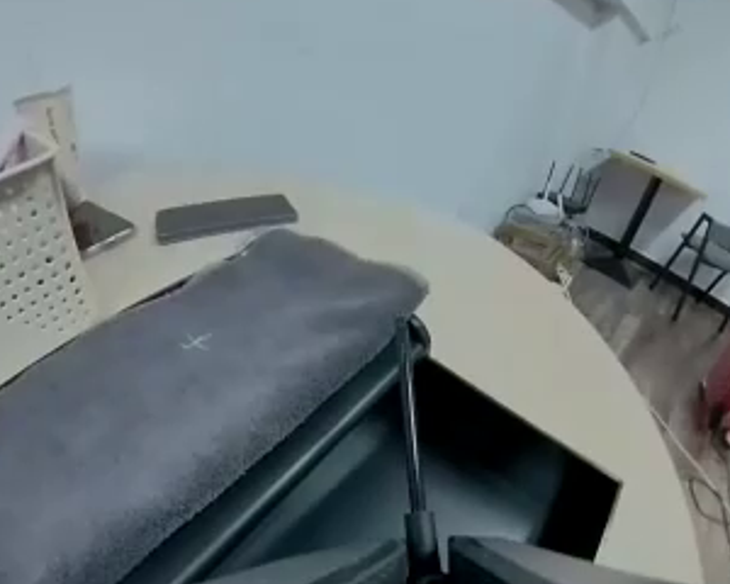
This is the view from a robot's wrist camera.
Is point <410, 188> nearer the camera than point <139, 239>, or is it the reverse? Point <139, 239>.
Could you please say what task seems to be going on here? Handling a grey cloth at a dark box
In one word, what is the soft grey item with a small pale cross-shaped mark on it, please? Cloth
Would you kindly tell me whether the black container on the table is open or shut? Open
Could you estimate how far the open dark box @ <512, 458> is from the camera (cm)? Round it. Approximately 17 cm.
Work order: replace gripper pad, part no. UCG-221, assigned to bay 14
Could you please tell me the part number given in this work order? UCG-221
